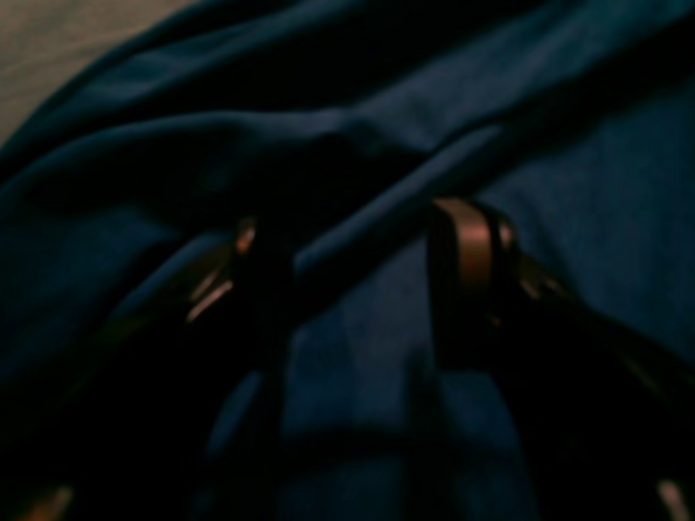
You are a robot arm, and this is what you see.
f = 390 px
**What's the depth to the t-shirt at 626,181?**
0.147 m.

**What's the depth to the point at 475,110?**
0.144 m.

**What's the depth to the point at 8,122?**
0.145 m.

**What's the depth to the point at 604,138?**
0.151 m.

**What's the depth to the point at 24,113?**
0.146 m.

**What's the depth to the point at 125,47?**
0.152 m.

